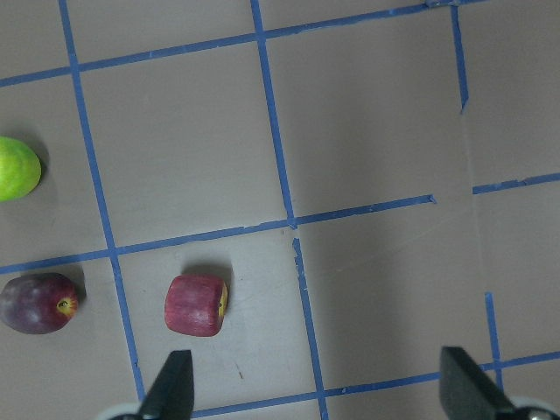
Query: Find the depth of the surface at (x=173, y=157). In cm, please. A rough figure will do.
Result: Around 52cm
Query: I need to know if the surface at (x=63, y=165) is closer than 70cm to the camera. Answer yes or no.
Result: Yes
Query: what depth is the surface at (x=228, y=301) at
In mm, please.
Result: Around 538mm
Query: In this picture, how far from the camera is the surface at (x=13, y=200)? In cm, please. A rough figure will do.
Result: Around 53cm
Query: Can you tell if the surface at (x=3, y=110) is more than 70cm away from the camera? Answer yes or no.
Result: No
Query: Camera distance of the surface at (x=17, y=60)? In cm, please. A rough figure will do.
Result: Around 51cm
